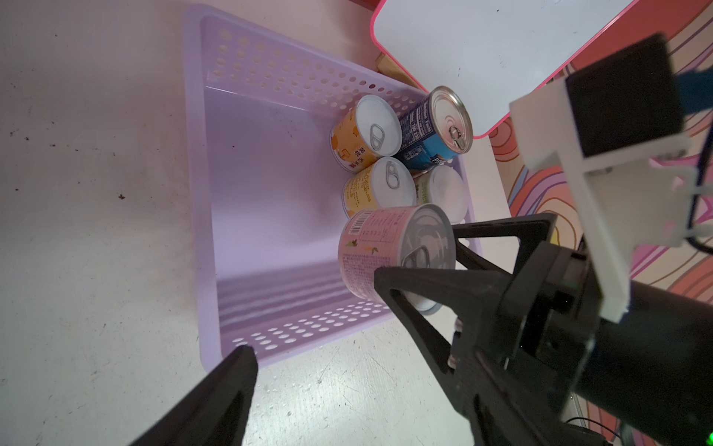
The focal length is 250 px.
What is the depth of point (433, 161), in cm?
32.8
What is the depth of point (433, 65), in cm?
37.8
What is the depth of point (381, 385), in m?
0.311
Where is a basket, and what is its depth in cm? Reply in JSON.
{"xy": [271, 91], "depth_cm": 28.2}
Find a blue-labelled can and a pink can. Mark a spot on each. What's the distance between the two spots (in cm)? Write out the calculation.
Blue-labelled can: pixel (436, 127), depth ~ 29.3 cm
Pink can: pixel (390, 236), depth ~ 16.6 cm
Difference across the image ~ 13.2 cm
Depth difference = 29.3 - 16.6 = 12.7 cm
Total distance = sqrt(difference across the image**2 + depth difference**2) = sqrt(13.2**2 + 12.7**2) = 18.3 cm
